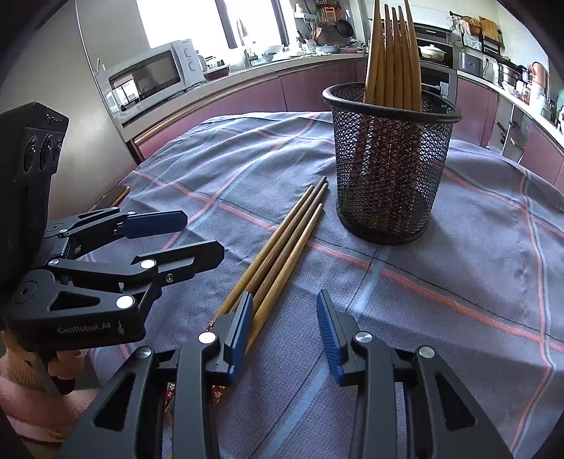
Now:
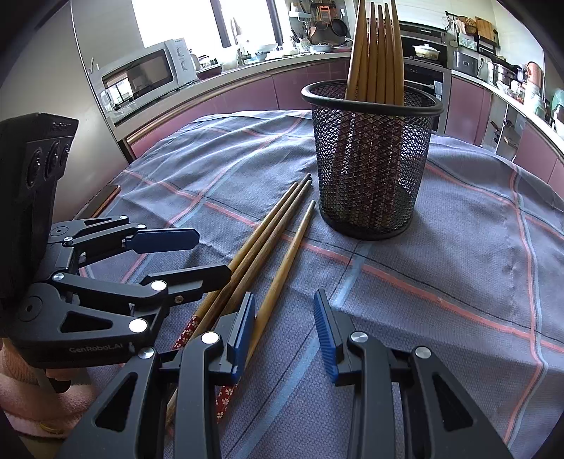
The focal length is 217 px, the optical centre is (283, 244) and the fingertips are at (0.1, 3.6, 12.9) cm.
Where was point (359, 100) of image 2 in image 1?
[378, 104]
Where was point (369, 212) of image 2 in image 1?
[389, 217]
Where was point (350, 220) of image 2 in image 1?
[369, 224]
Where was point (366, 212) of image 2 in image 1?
[385, 217]
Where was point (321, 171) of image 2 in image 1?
[340, 175]
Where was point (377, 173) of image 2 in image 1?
[396, 178]
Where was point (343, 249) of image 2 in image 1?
[363, 253]
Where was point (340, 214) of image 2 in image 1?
[360, 219]
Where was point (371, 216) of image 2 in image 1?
[390, 221]
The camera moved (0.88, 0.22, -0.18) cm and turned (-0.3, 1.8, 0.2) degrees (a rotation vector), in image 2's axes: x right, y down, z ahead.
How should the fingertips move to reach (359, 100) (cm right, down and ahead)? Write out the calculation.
Match in image 1: (378, 104)
Lens distortion: too large to triangulate
Estimated depth ≈ 12.4 cm
Right of the camera ≈ 5.5 cm
Down from the camera ≈ -10.4 cm
Offset = (right, down, depth) − fingertips = (5.5, -10.4, 12.4) − (0.1, 3.6, 12.9) = (5.4, -14.0, -0.5) cm
Between the fingers? no
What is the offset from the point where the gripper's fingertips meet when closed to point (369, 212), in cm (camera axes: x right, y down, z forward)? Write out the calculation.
Match in image 1: (389, 217)
Lens distortion: too large to triangulate
Estimated depth ≈ 13.3 cm
Right of the camera ≈ 5.7 cm
Down from the camera ≈ -2.1 cm
Offset = (right, down, depth) − fingertips = (5.7, -2.1, 13.3) − (0.1, 3.6, 12.9) = (5.6, -5.7, 0.4) cm
Between the fingers? no
